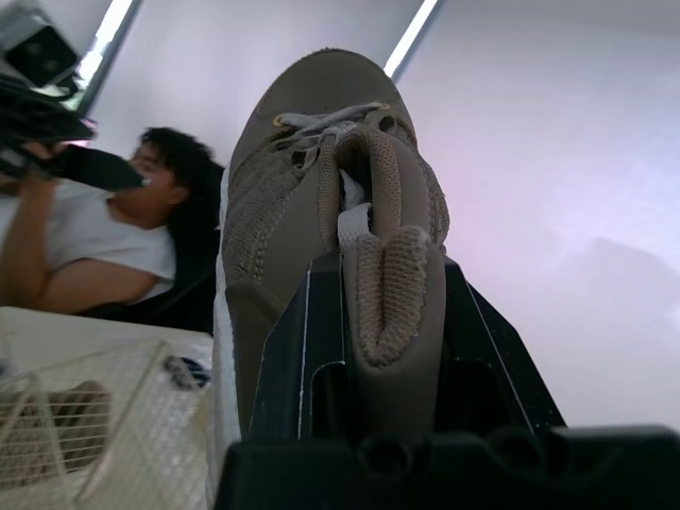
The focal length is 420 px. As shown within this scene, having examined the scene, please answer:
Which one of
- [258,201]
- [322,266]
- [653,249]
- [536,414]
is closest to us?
[536,414]

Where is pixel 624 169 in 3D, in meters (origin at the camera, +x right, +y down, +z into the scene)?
(0.564, -0.168, 0.802)

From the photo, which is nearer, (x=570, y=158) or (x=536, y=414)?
(x=536, y=414)

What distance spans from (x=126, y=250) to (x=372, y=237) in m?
0.996

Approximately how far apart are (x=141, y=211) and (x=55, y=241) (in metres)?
0.185

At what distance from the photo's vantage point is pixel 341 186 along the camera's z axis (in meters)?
0.102

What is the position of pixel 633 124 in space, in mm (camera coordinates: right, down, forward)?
(591, -259, 811)

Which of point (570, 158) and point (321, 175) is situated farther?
point (570, 158)

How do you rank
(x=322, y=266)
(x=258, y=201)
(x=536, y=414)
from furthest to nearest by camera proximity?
(x=258, y=201) → (x=322, y=266) → (x=536, y=414)

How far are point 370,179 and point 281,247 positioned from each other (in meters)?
0.029

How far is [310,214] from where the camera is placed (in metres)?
0.102

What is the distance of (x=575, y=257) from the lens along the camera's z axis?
816 mm

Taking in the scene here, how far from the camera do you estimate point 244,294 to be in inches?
4.36

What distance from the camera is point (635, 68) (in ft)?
2.742

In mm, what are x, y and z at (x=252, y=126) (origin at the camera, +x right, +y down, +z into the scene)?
(-33, -49, 160)

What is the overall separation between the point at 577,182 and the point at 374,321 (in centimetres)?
94.3

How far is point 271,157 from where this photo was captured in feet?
0.444

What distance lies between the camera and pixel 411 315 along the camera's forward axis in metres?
0.064

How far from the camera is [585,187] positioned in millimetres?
839

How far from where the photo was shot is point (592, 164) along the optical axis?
2.765ft

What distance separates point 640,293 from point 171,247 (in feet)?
3.267

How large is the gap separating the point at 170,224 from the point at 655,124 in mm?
1073

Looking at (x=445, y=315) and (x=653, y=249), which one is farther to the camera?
(x=653, y=249)
